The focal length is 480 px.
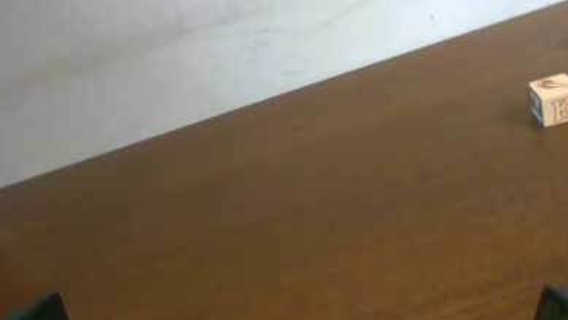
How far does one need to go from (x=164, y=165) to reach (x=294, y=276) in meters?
0.289

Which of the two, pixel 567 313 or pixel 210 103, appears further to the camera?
pixel 210 103

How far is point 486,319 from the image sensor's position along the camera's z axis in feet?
0.874

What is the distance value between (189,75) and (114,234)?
231 mm

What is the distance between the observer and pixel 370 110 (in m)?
0.514

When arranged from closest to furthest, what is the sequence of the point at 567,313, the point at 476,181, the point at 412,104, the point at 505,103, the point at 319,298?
1. the point at 567,313
2. the point at 319,298
3. the point at 476,181
4. the point at 505,103
5. the point at 412,104

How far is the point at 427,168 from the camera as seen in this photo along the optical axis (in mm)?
396

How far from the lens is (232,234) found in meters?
0.418

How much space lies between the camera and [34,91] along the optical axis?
0.634 meters

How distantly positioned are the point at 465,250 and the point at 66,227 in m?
0.428

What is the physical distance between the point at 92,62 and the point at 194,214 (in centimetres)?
27.8

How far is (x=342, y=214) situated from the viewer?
38.7 cm

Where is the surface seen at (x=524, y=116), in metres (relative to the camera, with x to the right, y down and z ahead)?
(0.212, -0.038, 0.406)

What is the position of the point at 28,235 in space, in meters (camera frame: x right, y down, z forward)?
(-0.292, 0.087, 0.555)

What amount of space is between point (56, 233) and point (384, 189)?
1.215 feet

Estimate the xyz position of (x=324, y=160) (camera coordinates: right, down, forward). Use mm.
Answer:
(40, 0, 463)

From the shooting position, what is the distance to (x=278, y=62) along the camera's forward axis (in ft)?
1.996

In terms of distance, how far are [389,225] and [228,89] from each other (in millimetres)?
343

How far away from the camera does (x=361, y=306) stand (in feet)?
1.004

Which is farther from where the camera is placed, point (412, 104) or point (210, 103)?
point (210, 103)

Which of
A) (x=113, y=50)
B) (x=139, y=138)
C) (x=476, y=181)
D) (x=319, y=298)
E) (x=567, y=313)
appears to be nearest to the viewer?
(x=567, y=313)

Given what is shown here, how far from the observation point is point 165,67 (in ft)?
2.011

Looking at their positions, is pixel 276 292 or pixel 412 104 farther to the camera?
pixel 412 104
